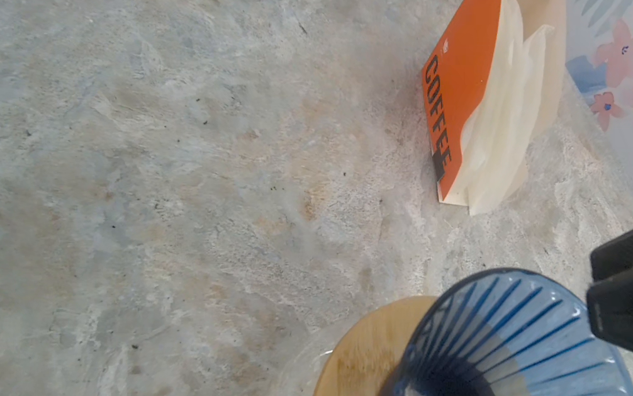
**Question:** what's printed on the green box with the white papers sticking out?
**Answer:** the box is actually orange, and it says "coffee".

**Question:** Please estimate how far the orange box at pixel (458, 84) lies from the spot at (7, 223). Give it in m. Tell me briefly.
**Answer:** Roughly 0.289 m.

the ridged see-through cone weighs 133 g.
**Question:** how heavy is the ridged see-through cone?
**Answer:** it weighs 133 g.

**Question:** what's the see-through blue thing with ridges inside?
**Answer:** a coffee dripper

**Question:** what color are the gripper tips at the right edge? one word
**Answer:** black

